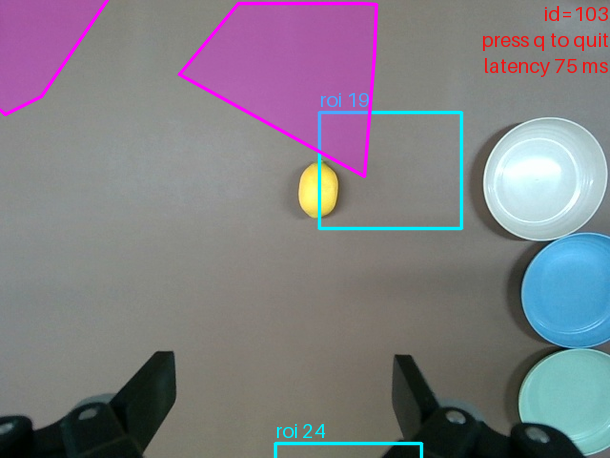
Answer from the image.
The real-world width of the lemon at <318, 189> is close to 6.3 cm.
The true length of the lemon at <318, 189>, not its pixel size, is 9.1 cm.
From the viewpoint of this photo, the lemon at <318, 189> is 56.9 cm away.
